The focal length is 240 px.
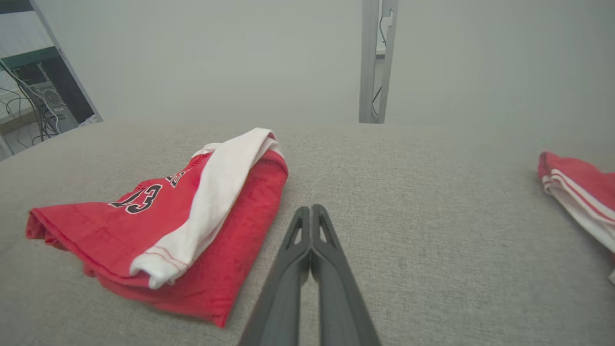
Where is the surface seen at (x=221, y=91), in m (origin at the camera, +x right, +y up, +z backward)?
(-0.253, 0.297, -0.695)

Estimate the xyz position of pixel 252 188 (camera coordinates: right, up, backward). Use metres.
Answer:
(-0.042, 0.003, -0.180)

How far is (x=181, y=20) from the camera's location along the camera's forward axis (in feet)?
1.97

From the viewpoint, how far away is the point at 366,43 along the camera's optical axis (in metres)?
0.54

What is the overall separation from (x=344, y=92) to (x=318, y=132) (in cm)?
33.6

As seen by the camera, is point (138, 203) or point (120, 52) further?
point (120, 52)

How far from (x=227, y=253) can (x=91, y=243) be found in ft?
0.25

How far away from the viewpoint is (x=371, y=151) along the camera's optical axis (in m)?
0.28

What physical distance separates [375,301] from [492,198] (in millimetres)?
144

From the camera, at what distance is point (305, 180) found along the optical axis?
23.8cm

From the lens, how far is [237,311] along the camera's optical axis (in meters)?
0.15

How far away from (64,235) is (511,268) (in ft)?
0.91

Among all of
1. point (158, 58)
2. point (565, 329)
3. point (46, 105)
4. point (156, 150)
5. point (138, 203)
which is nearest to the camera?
point (565, 329)

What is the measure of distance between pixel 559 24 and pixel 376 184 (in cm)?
56.9

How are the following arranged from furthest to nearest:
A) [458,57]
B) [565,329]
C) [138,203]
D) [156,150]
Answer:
1. [458,57]
2. [156,150]
3. [138,203]
4. [565,329]

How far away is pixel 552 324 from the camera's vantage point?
0.407 feet

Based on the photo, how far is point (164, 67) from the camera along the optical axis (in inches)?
27.27

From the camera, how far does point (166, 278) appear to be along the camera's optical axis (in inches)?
4.18

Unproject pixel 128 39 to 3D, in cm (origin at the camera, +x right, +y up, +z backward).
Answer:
(-52.1, 44.3, -66.3)

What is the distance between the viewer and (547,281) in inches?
5.58

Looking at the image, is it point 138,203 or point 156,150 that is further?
point 156,150

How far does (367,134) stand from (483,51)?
1.313 ft
